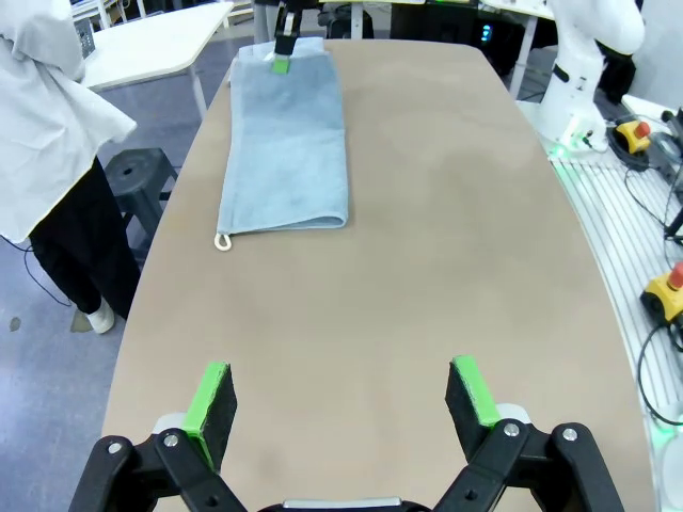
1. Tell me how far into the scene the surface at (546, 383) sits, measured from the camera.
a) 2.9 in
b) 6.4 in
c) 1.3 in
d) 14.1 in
d
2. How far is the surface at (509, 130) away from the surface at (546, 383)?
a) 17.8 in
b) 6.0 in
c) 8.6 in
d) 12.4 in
a
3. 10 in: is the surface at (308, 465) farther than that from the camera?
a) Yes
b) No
a
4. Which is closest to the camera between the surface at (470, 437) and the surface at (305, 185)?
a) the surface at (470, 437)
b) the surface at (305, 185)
a
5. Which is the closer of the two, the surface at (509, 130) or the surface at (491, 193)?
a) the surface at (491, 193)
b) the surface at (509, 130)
a
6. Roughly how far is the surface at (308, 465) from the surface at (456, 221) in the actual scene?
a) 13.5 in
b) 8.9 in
a
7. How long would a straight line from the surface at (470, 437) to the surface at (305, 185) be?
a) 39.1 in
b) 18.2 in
b
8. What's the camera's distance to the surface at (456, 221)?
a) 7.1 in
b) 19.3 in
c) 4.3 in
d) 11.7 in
b
